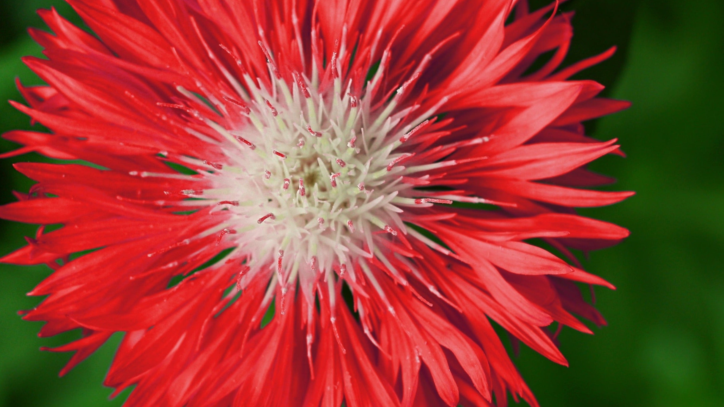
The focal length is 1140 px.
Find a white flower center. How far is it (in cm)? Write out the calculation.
Position in the image: (309, 182)
Endpoints: (281, 282), (339, 83)
Apparent size = √((339 - 281)² + (282 - 83)²) = 207 px
Physical size ≈ 1.8 cm
Distance from the camera = focal length × physical size / apparent size = 1140 × 1.8 / 207 = 9.9 cm
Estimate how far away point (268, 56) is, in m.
0.098
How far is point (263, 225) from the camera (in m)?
0.102
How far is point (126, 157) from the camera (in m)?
0.100
